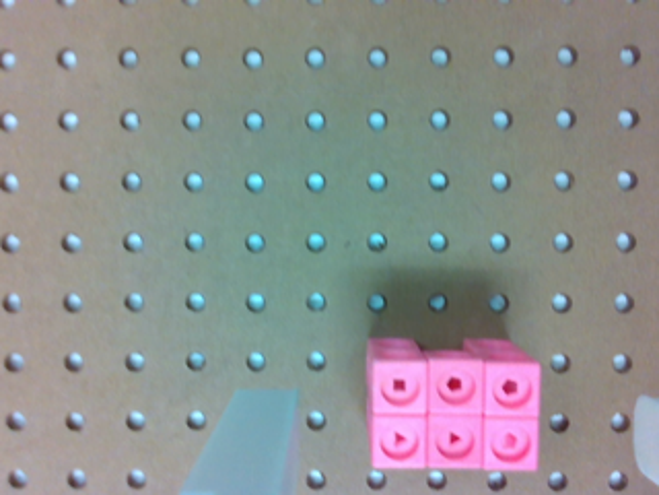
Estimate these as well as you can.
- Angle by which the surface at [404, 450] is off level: 9°
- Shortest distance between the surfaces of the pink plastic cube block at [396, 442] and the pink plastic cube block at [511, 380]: 2.1 centimeters
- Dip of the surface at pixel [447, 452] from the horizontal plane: 2°
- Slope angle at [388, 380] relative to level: 11°
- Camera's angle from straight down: 3°
